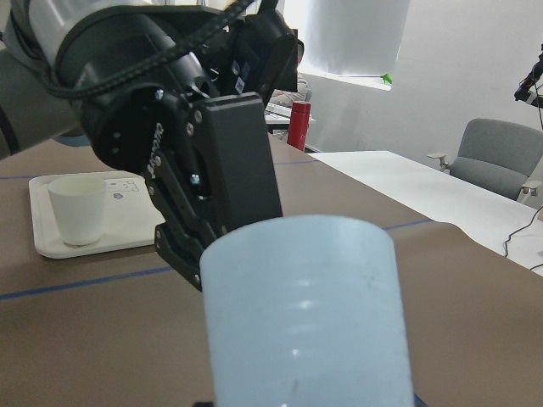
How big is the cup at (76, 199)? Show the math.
Physical size ≈ 10.1 cm
Edges: (76, 175), (76, 245)
Size in pixels = 245 - 175 = 70 px
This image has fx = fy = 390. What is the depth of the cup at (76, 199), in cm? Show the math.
Depth = focal length * physical size / size in pixels = 390 * 10.1 / 70 = 56.3 cm
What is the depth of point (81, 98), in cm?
20.9
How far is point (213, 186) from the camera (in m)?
0.184
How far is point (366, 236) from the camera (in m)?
0.137
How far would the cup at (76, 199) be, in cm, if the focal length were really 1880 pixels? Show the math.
Depth = focal length * physical size / size in pixels = 1880 * 10.1 / 70 = 271.3 cm
